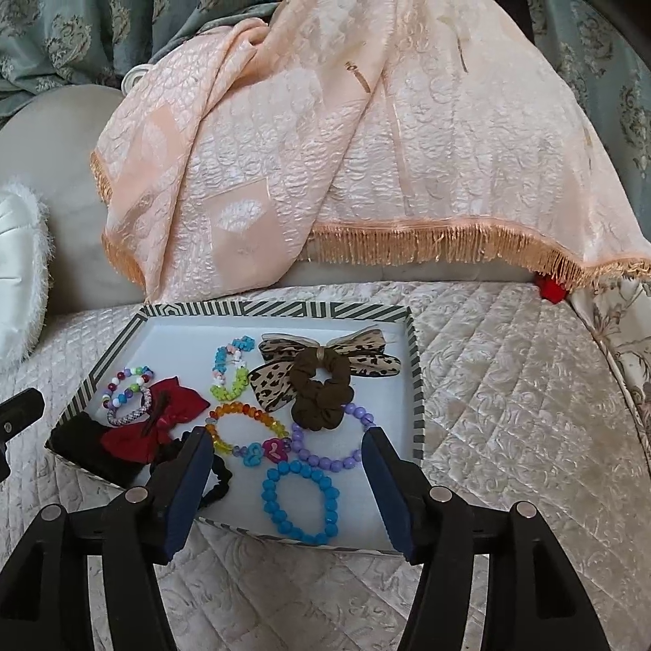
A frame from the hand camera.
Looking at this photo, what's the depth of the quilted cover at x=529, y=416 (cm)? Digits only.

21.0

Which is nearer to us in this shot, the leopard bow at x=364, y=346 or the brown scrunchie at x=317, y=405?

brown scrunchie

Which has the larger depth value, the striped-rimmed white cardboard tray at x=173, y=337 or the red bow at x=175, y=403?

striped-rimmed white cardboard tray

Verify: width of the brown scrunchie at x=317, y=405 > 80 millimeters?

no

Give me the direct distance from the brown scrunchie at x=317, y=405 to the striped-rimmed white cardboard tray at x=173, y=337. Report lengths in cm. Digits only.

22.4

